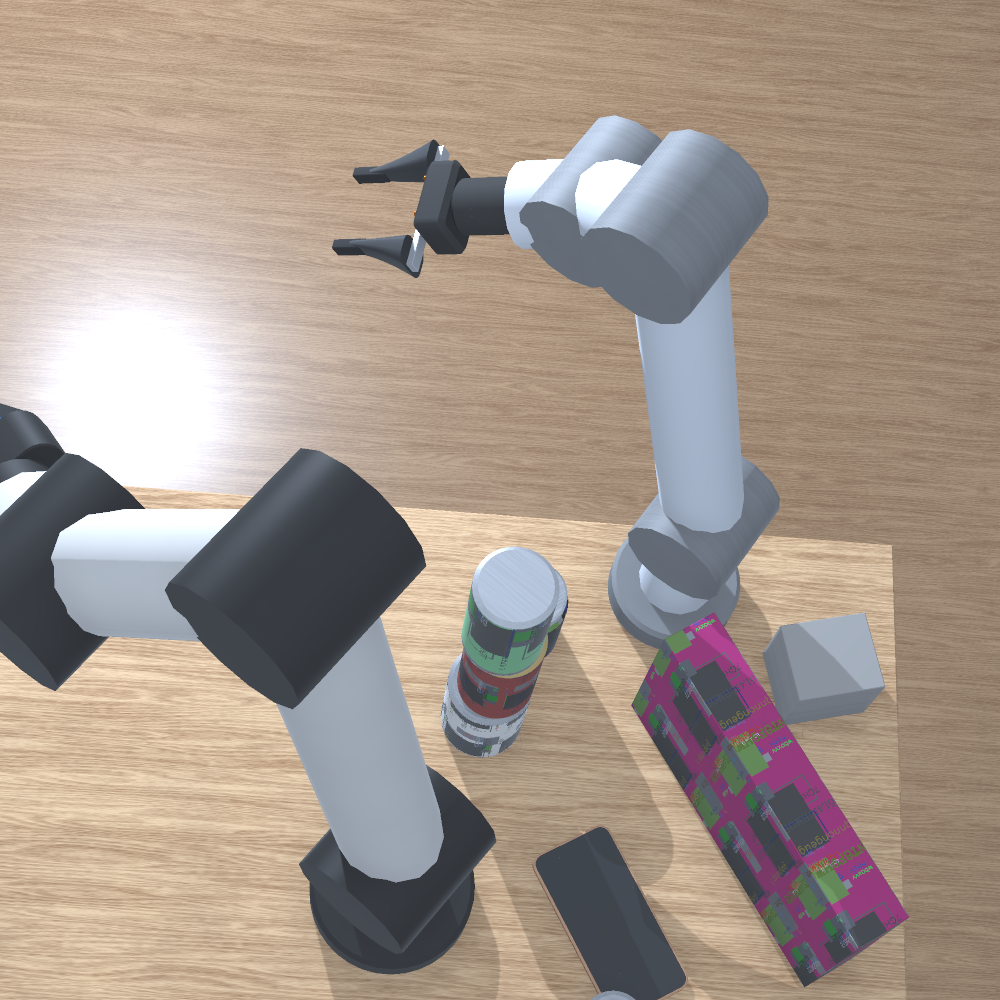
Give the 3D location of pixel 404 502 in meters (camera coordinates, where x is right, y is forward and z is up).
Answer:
(-0.125, 2.634, -0.003)

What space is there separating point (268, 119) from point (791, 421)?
0.846 meters

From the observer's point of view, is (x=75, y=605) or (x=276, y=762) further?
(x=276, y=762)

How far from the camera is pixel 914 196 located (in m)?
2.886

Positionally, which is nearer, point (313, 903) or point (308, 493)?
point (308, 493)

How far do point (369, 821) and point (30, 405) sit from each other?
1.338 metres

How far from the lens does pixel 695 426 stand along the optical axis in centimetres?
155.4

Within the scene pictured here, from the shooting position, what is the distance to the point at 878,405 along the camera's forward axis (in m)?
2.750

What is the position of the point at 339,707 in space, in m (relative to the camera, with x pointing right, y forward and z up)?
(-0.104, 1.303, -0.134)

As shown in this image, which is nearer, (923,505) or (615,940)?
(615,940)

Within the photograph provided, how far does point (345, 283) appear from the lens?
2.752 meters

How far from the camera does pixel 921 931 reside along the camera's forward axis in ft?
8.115

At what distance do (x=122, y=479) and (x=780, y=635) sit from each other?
43.22 inches

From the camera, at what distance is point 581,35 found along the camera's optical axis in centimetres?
294.3

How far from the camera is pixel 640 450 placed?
2693 millimetres

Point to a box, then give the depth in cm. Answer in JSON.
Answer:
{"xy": [764, 802], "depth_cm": 163.9}

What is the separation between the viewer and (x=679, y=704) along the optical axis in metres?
1.723

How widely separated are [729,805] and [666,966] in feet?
0.514
